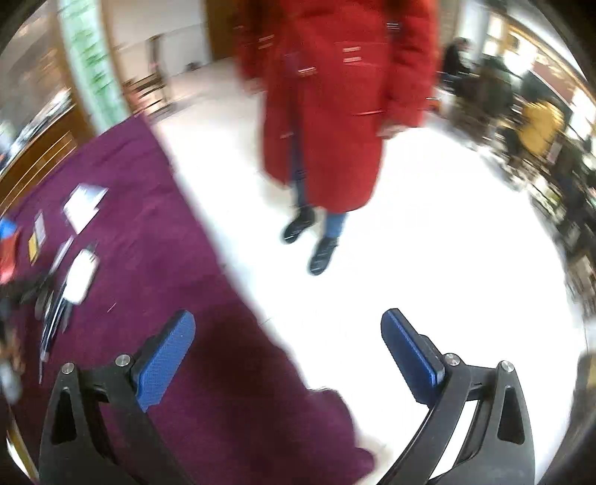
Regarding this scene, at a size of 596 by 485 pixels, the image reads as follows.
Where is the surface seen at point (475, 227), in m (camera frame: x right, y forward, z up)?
(1.272, 1.149, 0.122)

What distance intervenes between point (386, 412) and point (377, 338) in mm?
353

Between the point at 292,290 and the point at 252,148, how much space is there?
107.6 cm

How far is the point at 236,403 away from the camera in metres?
0.17

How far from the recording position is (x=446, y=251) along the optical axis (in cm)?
107.7

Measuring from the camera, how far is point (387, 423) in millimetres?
689

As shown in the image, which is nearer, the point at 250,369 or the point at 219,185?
the point at 250,369

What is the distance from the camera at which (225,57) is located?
3.23m

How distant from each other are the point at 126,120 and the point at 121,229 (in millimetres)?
468

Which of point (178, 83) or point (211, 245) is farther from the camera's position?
point (178, 83)

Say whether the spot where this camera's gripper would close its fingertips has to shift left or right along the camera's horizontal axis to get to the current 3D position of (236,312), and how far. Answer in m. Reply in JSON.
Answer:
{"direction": "left", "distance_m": 0.050}

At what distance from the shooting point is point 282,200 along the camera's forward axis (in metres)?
1.28

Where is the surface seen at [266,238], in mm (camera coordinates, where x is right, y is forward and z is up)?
(-98, 1154, 36)

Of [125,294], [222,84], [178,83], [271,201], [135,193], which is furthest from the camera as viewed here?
[178,83]

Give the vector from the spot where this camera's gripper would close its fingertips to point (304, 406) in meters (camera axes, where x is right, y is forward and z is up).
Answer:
(0.015, 0.040, -0.108)

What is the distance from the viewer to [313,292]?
100.9 cm

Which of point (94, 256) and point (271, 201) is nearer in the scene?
point (94, 256)

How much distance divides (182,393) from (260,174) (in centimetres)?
135.8

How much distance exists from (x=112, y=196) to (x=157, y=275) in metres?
0.21

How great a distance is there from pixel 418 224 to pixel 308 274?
727 millimetres

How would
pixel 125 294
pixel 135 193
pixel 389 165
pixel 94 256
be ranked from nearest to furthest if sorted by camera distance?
pixel 125 294, pixel 94 256, pixel 135 193, pixel 389 165

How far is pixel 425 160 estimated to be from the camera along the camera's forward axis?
4.856 feet

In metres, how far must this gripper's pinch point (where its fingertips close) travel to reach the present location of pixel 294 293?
0.90

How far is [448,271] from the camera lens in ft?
3.33

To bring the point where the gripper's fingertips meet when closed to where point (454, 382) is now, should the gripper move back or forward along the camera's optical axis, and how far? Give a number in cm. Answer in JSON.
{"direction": "back", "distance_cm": 7.9}

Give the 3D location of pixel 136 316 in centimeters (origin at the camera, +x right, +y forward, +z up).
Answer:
(-16.7, 20.8, -7.9)

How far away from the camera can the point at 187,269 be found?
0.24 meters
